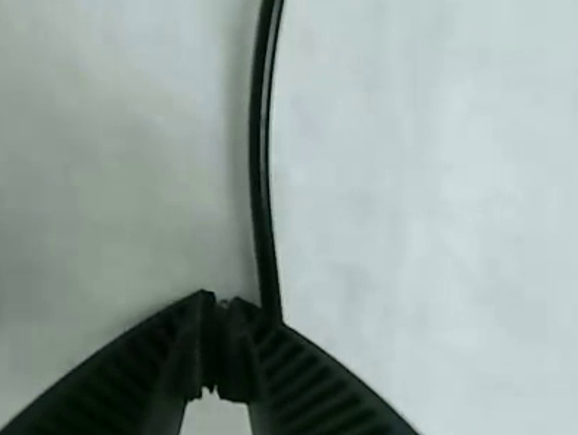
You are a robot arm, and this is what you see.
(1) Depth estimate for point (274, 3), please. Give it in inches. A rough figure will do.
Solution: It's roughly 4 inches from the lens.
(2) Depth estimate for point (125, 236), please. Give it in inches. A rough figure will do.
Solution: It's roughly 5 inches from the lens.
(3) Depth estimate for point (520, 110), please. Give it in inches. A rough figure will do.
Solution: It's roughly 5 inches from the lens.
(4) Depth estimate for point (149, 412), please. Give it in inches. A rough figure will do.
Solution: It's roughly 4 inches from the lens.
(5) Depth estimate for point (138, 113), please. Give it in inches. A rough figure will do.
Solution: It's roughly 5 inches from the lens.
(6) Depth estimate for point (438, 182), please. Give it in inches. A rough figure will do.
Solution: It's roughly 5 inches from the lens.
